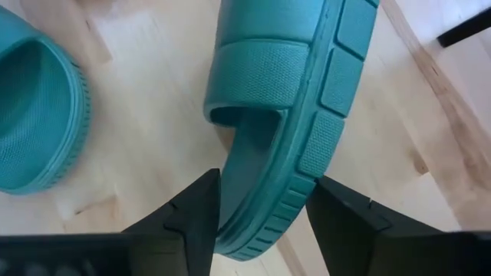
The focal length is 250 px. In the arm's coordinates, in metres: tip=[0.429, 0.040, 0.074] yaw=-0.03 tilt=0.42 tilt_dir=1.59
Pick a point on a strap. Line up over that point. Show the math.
Strap: pixel (258, 67)
Going straight down, the gripper lands at: (268, 178)
Gap right in the picture: about -0.005 m
Gap up in the picture: about 0.040 m
Picture right, in the arm's axes = (cos(yaw), sin(yaw)) = (cos(-0.03), sin(-0.03)) = (1.000, -0.030)
Picture up, in the arm's axes = (-sin(yaw), cos(yaw)) = (0.030, 1.000)
Move = gap right * picture right + gap up * picture up = -0.005 * (1.000, -0.030) + 0.040 * (0.030, 1.000) = (-0.004, 0.040) m
Target = tip + move = (0.429, 0.040) + (-0.004, 0.040) = (0.425, 0.080) m
Distance to move = sqrt((-0.004)^2 + 0.040^2) = 0.040 m
Lined up to begin with (within 0.02 m)? 0.040 >= 0.02, so no
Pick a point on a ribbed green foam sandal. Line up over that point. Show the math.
Ribbed green foam sandal: pixel (44, 102)
Going straight down, the gripper lands at: (268, 178)
Gap right in the picture: about -0.147 m
Gap up in the picture: about 0.046 m
Picture right, in the arm's axes = (cos(yaw), sin(yaw)) = (cos(-0.03), sin(-0.03)) = (1.000, -0.030)
Picture up, in the arm's axes = (-sin(yaw), cos(yaw)) = (0.030, 1.000)
Move = gap right * picture right + gap up * picture up = -0.147 * (1.000, -0.030) + 0.046 * (0.030, 1.000) = (-0.146, 0.050) m
Target = tip + move = (0.429, 0.040) + (-0.146, 0.050) = (0.283, 0.090) m
Distance to move = sqrt((-0.146)^2 + 0.050^2) = 0.154 m
Lined up to begin with (within 0.02 m)? 0.154 >= 0.02, so no
